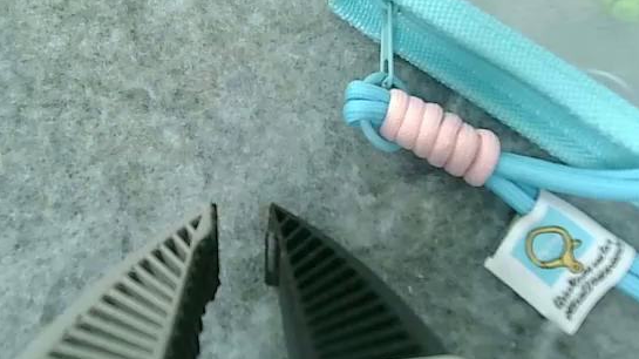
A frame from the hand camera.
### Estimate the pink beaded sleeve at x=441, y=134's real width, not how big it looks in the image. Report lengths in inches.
0.6 in wide.

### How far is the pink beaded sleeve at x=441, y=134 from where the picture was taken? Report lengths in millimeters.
140 mm, roughly.

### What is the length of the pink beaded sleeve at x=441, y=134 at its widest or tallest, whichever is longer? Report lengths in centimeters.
close to 3.2 cm

